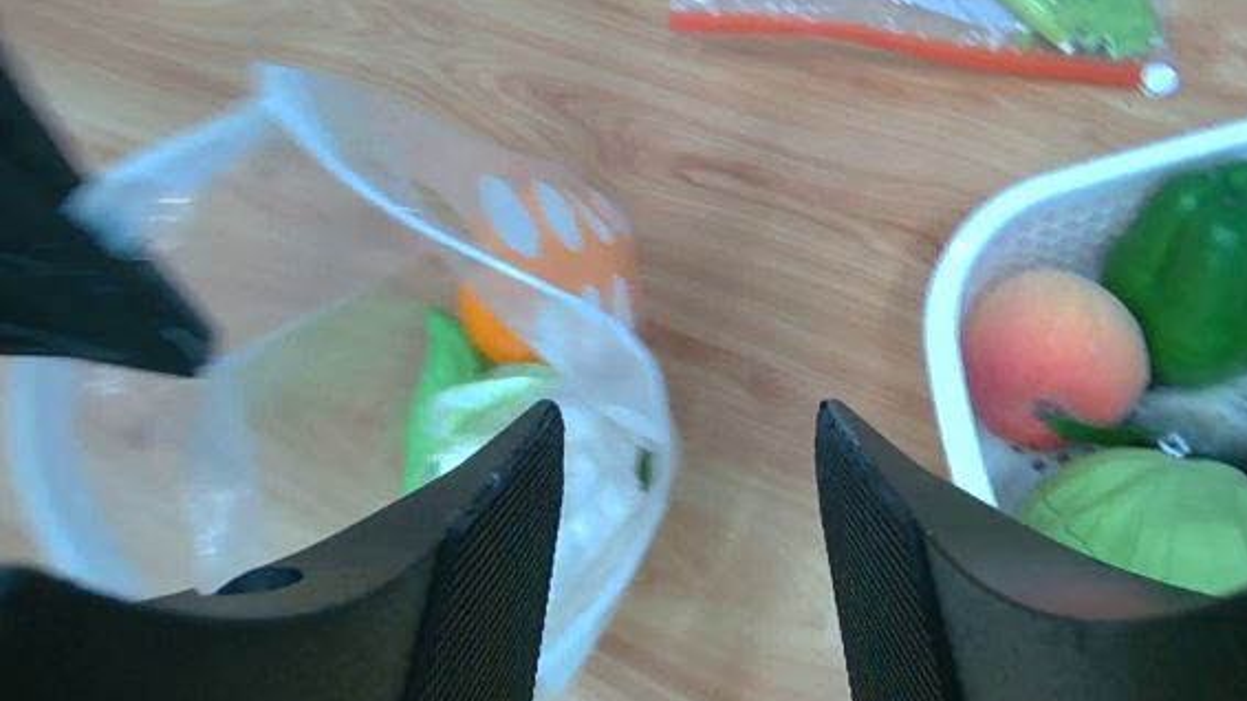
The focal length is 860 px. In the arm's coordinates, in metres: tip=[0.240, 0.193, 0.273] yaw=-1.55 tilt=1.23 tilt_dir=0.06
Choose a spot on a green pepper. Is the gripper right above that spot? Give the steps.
Green pepper: at (1212, 267)
Spot straight below the gripper: (755, 552)
Gap right in the image ≈ 0.179 m
Gap up in the image ≈ 0.093 m
Image right, in the arm's axes = (cos(yaw), sin(yaw)) = (cos(-1.55), sin(-1.55)) = (0.021, -1.000)
Image up, in the arm's axes = (-sin(yaw), cos(yaw)) = (1.000, 0.021)
Move = gap right × image right + gap up × image up = 0.179 × (0.021, -1.000) + 0.093 × (1.000, 0.021) = (0.097, -0.177) m
New position = tip + move = (0.240, 0.193) + (0.097, -0.177) = (0.337, 0.016) m
Distance to move = √(0.097² + (-0.177)²) = 0.202 m
Lined up (within 0.02 m)? 0.202 ≥ 0.02, so no
